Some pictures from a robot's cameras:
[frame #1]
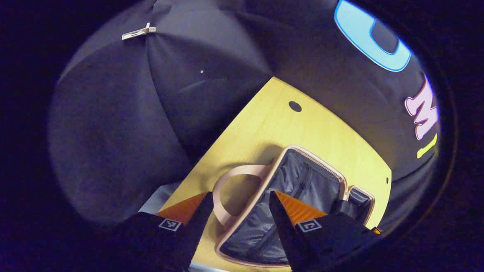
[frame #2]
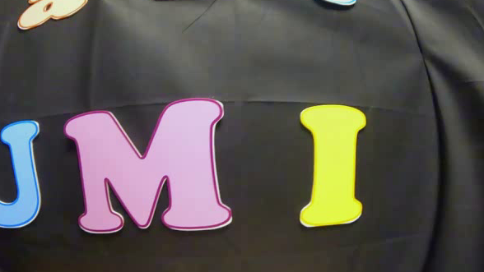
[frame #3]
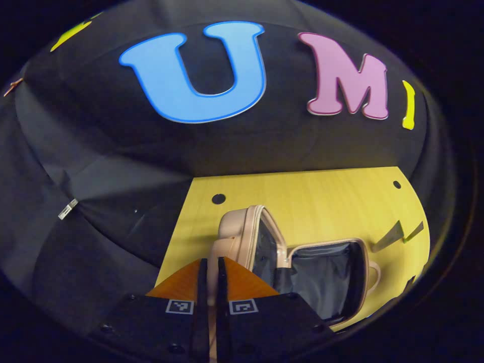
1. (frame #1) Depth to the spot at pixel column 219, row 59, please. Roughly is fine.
39 cm
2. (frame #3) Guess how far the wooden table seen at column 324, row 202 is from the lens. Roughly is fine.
50 cm
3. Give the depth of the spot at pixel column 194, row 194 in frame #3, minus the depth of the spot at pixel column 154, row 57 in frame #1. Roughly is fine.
35 cm
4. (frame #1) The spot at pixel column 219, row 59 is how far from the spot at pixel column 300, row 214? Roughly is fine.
51 cm
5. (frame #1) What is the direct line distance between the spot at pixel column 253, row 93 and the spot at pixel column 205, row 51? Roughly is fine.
32 cm
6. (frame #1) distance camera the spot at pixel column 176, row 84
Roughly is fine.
37 cm
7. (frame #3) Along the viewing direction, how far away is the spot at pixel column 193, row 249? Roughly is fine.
43 cm
